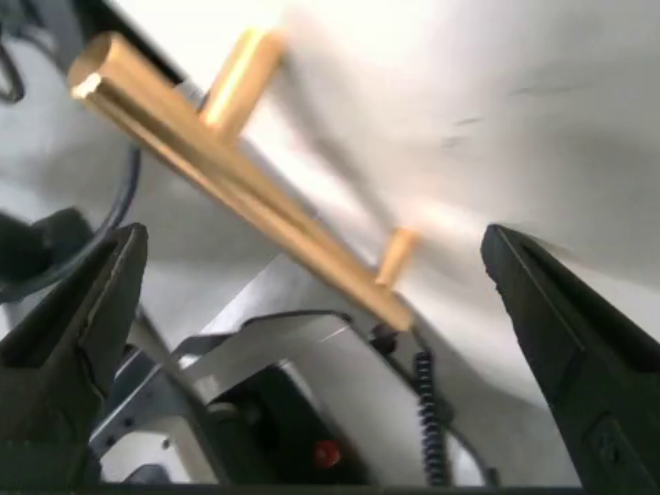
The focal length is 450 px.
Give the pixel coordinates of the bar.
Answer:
[246,179]

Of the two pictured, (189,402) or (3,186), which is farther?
(3,186)

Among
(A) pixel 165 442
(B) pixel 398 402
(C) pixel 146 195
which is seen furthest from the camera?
(C) pixel 146 195

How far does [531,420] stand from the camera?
628 millimetres

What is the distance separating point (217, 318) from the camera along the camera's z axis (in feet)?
3.429

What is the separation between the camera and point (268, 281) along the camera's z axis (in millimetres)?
1005

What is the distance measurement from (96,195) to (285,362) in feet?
1.347

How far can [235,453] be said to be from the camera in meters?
0.401

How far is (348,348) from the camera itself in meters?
0.579

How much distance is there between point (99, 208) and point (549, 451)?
753mm

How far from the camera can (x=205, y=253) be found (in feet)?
2.953

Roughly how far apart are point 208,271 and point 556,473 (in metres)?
0.683

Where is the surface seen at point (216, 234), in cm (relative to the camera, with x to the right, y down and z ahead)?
(-22.9, -2.6, 88.5)

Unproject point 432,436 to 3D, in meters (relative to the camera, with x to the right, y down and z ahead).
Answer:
(0.106, 0.198, 0.481)

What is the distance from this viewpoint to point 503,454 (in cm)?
63.9

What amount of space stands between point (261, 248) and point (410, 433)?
0.573m

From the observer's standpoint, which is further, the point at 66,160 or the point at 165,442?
the point at 66,160

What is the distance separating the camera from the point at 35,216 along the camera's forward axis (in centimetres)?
65.8
